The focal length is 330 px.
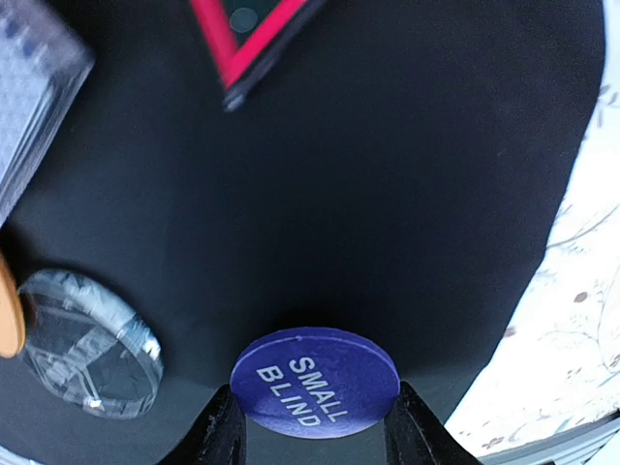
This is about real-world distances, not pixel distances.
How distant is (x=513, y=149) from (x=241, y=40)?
6.8cm

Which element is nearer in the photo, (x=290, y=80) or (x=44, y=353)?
(x=290, y=80)

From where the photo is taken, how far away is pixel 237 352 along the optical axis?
0.303ft

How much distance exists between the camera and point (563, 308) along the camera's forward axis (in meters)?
0.099

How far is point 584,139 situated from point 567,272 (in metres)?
0.047

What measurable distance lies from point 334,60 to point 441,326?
0.265 feet

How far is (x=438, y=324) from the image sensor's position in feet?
0.306

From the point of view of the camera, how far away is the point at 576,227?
83 millimetres

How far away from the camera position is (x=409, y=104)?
0.066 m

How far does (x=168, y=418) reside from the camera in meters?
0.107

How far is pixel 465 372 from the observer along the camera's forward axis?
10.6 cm

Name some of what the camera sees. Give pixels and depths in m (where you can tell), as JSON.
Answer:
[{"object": "clear-looking disc", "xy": [88, 343]}, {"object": "purple disc", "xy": [315, 383], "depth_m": 0.078}, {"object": "red-edged black triangle marker", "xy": [257, 29], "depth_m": 0.052}]

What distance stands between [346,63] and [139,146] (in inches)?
1.90

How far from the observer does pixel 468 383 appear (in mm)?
110

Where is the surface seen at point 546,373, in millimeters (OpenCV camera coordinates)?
(109, 66, 117)

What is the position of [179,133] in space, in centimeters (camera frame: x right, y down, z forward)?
(-2.8, -2.1, 6.5)

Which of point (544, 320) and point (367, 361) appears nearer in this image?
point (367, 361)

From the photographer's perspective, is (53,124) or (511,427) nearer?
(53,124)
